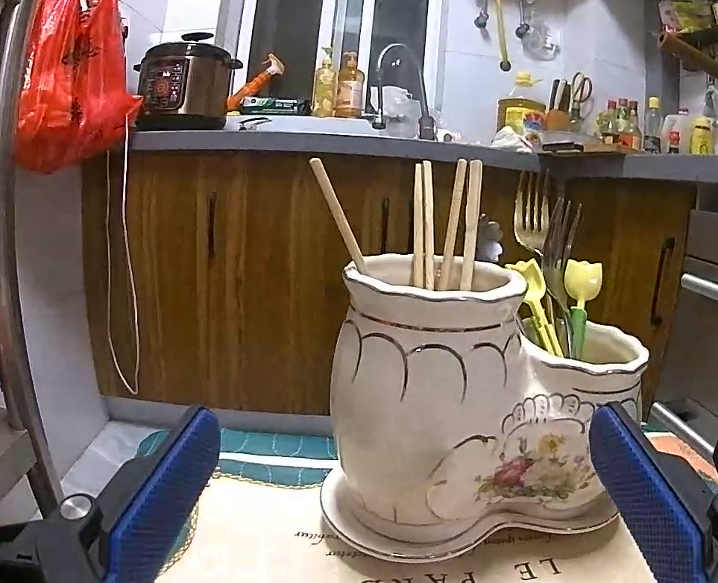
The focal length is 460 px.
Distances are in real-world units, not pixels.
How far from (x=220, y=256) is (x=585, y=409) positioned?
3.211 feet

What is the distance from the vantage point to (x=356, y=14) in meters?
1.567

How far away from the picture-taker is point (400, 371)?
182 mm

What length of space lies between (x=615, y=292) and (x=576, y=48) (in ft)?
3.533

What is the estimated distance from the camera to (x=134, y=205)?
1.019 m

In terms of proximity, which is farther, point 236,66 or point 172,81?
point 236,66

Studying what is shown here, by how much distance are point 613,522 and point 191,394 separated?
1.107 meters

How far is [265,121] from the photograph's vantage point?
1454mm

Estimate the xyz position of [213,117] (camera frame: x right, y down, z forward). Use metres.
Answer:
(-0.412, -0.478, 1.170)

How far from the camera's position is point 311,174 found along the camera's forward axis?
102.0 cm

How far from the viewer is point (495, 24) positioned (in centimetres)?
142.9

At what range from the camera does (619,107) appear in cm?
116.7

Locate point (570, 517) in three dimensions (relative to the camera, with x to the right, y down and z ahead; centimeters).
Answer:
(11.6, 12.8, 21.6)

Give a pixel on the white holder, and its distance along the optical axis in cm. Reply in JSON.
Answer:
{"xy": [466, 414], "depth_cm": 18.0}

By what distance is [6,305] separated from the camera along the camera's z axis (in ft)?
1.085

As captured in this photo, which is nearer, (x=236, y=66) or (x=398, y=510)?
(x=398, y=510)

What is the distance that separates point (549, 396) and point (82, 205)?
46.07 inches

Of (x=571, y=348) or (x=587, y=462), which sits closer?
(x=587, y=462)
